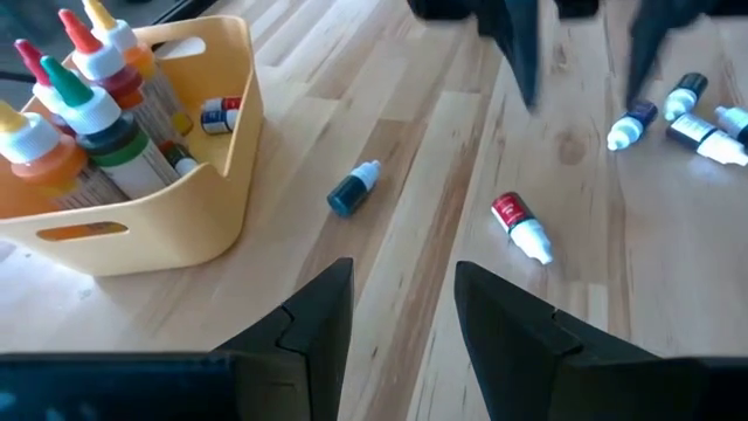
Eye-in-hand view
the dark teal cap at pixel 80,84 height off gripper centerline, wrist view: 5 cm up
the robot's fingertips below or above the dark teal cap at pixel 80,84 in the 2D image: below
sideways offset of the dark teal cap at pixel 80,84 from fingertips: 18 cm left
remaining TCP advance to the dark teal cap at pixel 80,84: 12 cm
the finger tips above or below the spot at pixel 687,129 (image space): below
